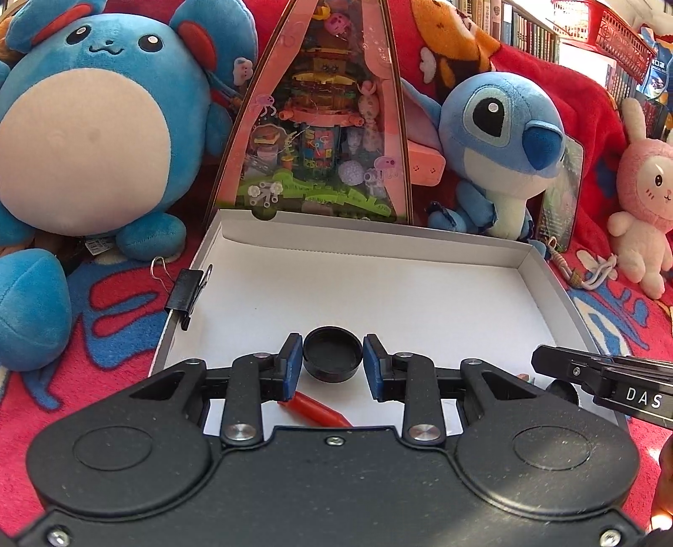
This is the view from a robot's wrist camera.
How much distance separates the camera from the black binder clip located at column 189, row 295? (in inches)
6.4 in or so.
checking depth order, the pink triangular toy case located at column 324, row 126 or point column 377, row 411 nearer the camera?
Point column 377, row 411 is closer to the camera.
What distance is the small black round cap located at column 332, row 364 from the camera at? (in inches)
6.7 in or so.
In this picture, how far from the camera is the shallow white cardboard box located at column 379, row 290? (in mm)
It's 239 mm away.
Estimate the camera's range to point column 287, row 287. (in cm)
Looks like 22.7 cm.
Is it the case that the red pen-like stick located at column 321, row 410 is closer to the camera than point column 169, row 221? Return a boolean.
True
